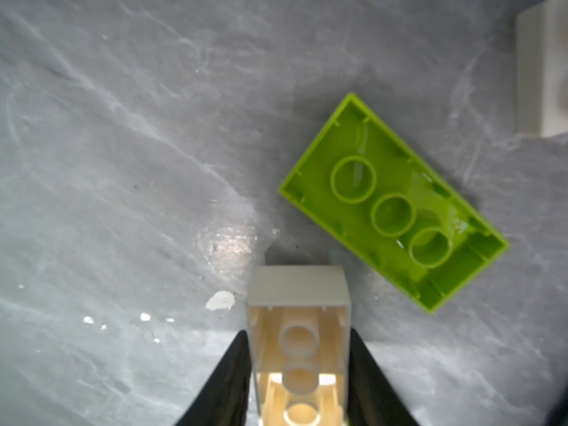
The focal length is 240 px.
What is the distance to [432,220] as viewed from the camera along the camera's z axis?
74 mm

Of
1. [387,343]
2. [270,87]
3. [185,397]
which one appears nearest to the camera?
[270,87]

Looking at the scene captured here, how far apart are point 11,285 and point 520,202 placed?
0.203 m

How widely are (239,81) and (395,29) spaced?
4.8cm

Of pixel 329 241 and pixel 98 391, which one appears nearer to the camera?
pixel 329 241

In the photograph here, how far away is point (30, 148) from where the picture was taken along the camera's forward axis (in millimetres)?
88

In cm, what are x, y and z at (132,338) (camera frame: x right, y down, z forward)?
(-6.9, 5.4, 11.4)

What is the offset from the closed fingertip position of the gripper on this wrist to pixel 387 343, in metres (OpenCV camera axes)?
(0.041, 0.004, 0.005)

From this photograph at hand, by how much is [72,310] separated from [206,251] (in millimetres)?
71

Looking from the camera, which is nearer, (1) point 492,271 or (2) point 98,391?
(1) point 492,271

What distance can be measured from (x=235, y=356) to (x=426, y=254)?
68mm

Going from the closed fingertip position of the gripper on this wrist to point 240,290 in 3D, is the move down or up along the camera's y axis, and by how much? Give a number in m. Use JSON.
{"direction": "up", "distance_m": 0.018}

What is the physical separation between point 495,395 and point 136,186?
0.565 feet

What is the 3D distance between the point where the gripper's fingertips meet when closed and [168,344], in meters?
0.059

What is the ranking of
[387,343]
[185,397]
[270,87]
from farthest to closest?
[185,397] → [387,343] → [270,87]

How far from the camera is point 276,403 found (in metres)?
0.078

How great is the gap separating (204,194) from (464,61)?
0.090m

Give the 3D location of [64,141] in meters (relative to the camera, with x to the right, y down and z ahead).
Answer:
(-0.076, -0.024, 0.086)

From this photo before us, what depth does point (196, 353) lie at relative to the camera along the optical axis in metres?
0.113

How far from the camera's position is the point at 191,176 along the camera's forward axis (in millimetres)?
86

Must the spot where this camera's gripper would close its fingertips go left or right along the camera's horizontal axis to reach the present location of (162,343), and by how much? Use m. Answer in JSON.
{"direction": "left", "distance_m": 0.058}

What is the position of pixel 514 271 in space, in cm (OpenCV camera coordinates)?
(8.6, 2.0, 8.6)

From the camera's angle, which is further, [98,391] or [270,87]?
[98,391]

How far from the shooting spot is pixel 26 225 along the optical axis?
0.099 meters

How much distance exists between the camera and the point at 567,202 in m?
0.076

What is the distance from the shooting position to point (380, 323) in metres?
0.098

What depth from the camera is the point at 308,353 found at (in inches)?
2.89
